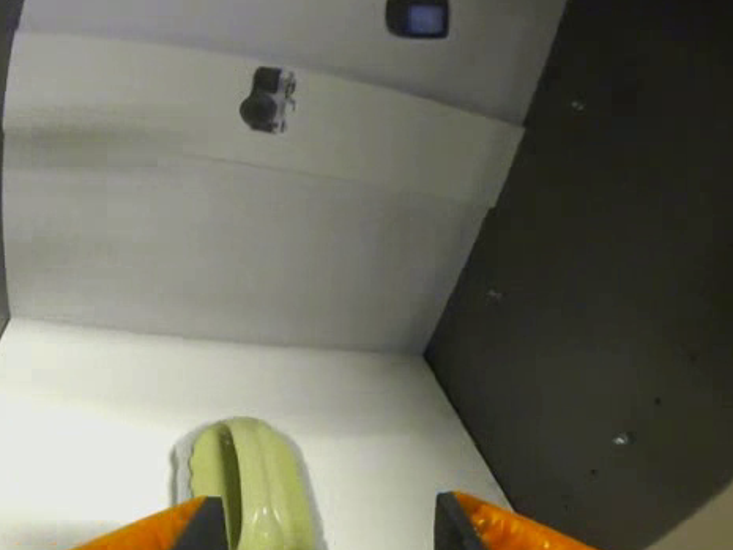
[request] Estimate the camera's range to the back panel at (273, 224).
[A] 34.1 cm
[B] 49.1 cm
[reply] A
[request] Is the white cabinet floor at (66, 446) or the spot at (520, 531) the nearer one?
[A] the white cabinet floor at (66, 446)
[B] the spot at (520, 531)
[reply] B
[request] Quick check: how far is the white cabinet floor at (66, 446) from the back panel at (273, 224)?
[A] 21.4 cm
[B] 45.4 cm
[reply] A
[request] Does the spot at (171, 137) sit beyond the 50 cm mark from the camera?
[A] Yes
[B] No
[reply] B
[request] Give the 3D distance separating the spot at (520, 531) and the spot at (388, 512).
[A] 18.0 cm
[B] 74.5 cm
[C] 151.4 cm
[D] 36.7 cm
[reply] A
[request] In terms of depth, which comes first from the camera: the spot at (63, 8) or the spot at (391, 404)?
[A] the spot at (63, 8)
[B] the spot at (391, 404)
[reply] A
